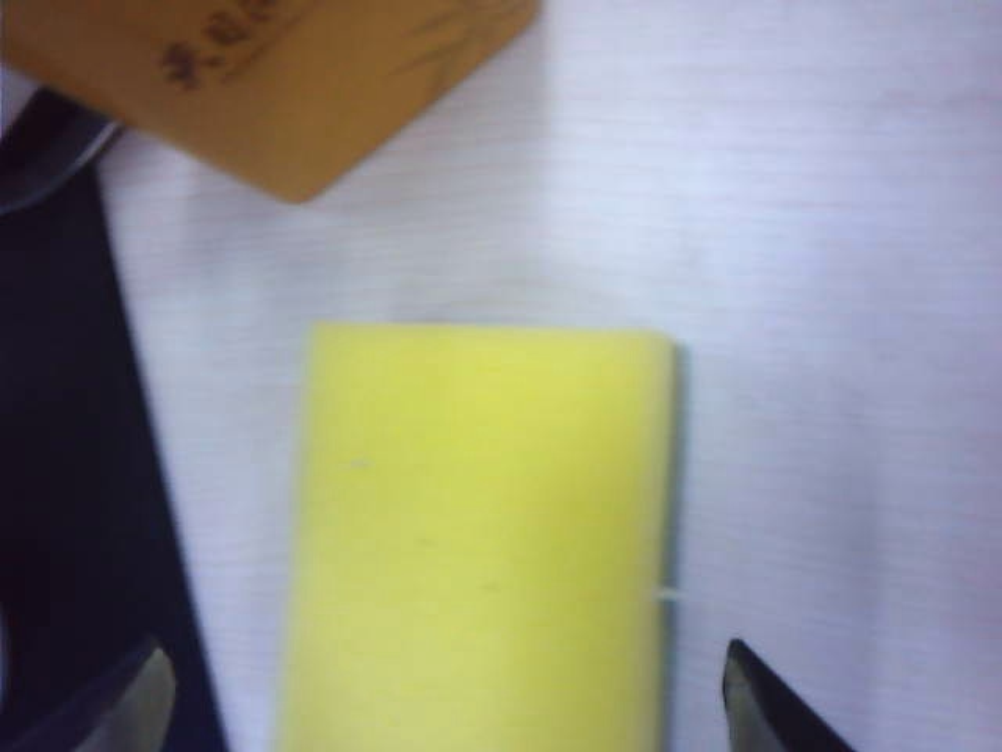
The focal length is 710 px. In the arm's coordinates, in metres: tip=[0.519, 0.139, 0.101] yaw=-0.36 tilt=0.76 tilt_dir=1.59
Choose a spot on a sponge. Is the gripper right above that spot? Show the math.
Sponge: at (478, 541)
Spot straight below the gripper: (505, 619)
Error right in the picture ≈ -0.005 m
Error up in the picture ≈ 0.012 m
Picture right, in the arm's axes = (cos(yaw), sin(yaw)) = (cos(-0.36), sin(-0.36)) = (0.936, -0.352)
Picture up, in the arm's axes = (-sin(yaw), cos(yaw)) = (0.352, 0.936)
Move = error right * picture right + error up * picture up = -0.005 * (0.936, -0.352) + 0.012 * (0.352, 0.936) = (0.000, 0.013) m
New position = tip + move = (0.519, 0.139) + (0.000, 0.013) = (0.519, 0.152) m
Length of the move = sqrt(0.000^2 + 0.013^2) = 0.013 m
Lined up (within 0.02 m)? 0.013 < 0.02, so yes
